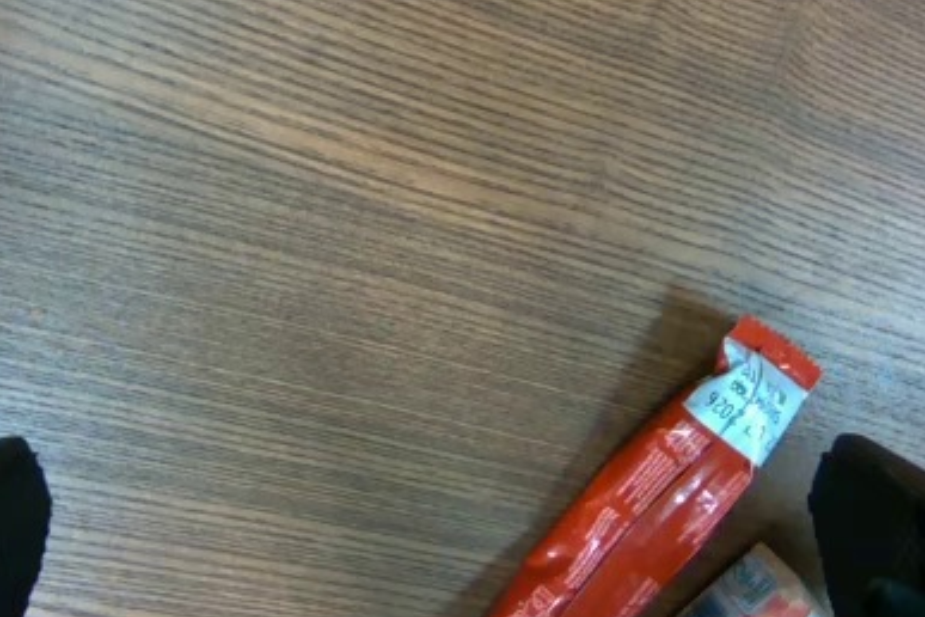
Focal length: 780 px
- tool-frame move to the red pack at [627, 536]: 2 in right, 4 in down and 3 in forward.
